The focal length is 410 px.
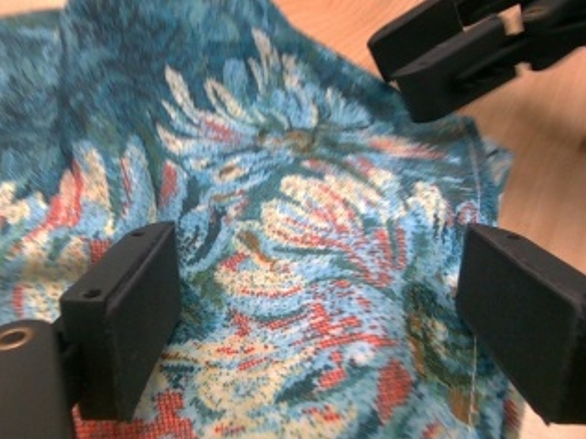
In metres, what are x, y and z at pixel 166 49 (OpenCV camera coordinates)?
(-0.048, -0.065, 0.152)

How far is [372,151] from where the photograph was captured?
14.9 cm

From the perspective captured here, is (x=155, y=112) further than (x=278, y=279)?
Yes

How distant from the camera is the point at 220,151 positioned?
0.14 meters

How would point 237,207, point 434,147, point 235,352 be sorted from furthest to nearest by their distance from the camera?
point 434,147 → point 237,207 → point 235,352

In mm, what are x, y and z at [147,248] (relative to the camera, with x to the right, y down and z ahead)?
(-29, 6, 79)

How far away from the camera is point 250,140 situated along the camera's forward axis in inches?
6.01

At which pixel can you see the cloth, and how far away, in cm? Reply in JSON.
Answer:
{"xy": [281, 212], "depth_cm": 11.7}

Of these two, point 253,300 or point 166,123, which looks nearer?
point 253,300

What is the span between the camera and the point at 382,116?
0.18 meters

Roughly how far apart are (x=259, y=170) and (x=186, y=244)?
0.115 feet

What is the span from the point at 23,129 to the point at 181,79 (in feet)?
0.19

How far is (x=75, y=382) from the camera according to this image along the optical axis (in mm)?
61

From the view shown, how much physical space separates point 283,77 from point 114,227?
0.11 meters

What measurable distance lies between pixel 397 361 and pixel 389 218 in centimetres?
4.2

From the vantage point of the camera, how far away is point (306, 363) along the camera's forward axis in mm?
84

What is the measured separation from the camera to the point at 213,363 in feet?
0.30

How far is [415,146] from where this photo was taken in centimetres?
15.4
